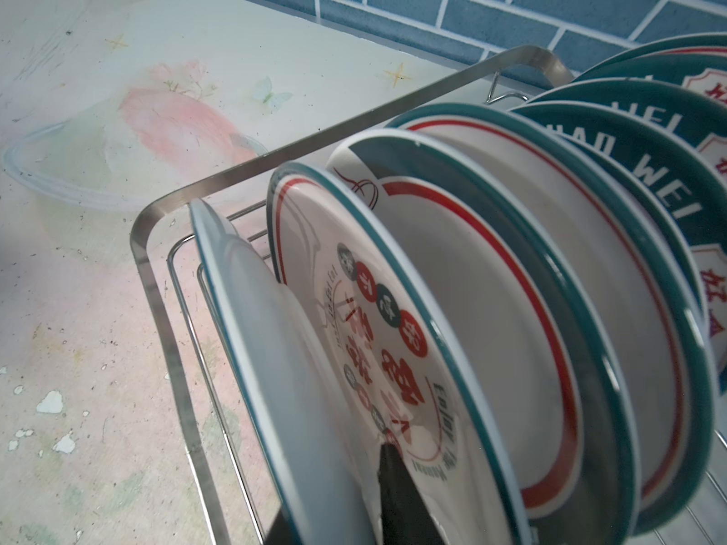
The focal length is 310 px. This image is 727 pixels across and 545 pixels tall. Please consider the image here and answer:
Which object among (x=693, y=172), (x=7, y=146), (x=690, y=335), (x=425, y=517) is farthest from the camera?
(x=7, y=146)

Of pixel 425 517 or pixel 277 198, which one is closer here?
pixel 425 517

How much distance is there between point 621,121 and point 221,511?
334 mm

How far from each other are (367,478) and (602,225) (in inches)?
3.79

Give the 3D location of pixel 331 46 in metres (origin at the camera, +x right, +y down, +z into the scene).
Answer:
(-0.039, -0.249, 0.371)

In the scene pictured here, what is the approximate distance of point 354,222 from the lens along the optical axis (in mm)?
91

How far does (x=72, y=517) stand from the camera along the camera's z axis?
218mm

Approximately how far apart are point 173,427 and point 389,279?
25.8 centimetres

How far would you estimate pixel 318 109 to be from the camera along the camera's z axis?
34.4 centimetres

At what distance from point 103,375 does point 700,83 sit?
427 millimetres

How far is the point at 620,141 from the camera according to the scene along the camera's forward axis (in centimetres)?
13.9

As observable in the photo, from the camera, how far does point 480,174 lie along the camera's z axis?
0.094 meters

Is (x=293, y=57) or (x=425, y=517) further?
(x=293, y=57)

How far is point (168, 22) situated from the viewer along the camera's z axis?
365 mm

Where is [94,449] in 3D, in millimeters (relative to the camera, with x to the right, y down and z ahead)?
(-222, 136, 232)

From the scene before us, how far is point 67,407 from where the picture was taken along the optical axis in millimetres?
240

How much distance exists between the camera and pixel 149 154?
12.33 inches
